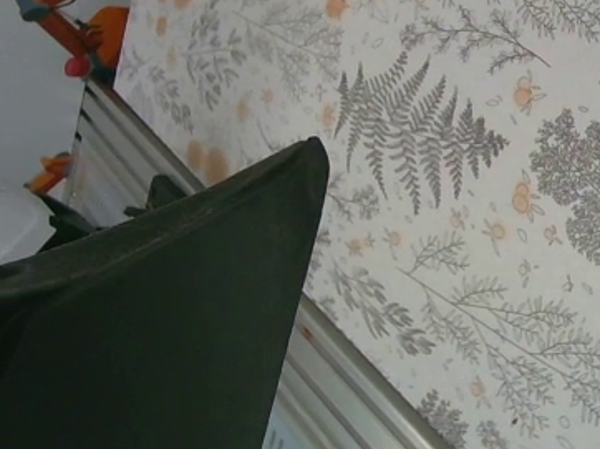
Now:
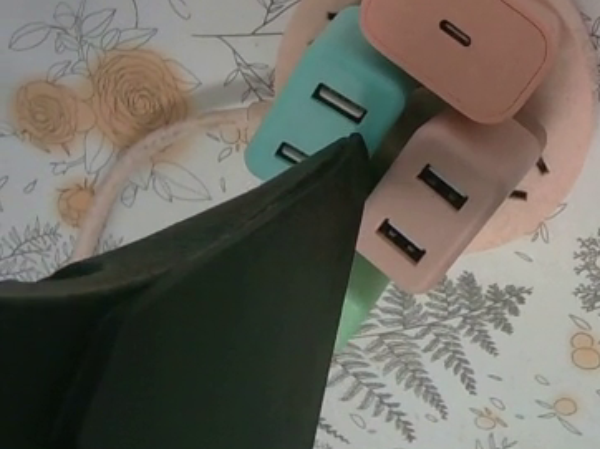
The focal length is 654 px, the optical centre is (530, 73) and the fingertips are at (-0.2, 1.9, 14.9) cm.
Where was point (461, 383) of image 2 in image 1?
[453, 188]
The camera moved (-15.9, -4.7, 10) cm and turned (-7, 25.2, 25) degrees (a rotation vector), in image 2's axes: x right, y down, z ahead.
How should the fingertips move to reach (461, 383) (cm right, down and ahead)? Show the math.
Same point in image 1: (453, 188)
Lens distortion: small
Without the rotation = (453, 188) rotated by (7, -25.2, -25) degrees = (188, 211)
Shift in x = 188 - 461 = -273 px
Pixels from centre = 188 - 530 = -342 px
Depth = (focal length * move right - pixels from centre * move ahead) / shift = (654 * (-15.9) - (-342) * 10) / (-273) = (-10398.6 - (-3420)) / (-273) = -6978.6 / (-273) = 25.6 cm
Right of the camera = (x - centre x) * depth / focal length = (461 - 530) * 25.6 / 654 = -2.7 cm
Down from the camera = (y - centre y) * depth / focal length = (383 - 73) * 25.6 / 654 = 12.1 cm
Offset = (right, down, depth) - fingertips = (-2.7, 12.1, 25.6) - (-0.2, 1.9, 14.9) = (-2.5, 10.2, 10.7) cm
Between the fingers? no
